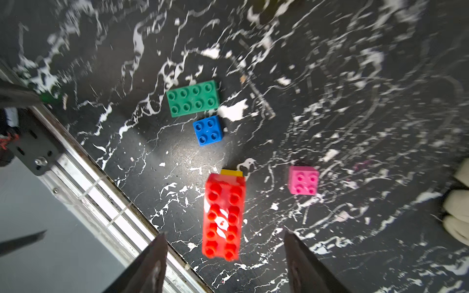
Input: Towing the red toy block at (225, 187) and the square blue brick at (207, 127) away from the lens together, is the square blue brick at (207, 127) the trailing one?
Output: No
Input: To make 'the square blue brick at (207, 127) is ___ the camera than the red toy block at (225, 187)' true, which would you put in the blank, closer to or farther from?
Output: Farther from
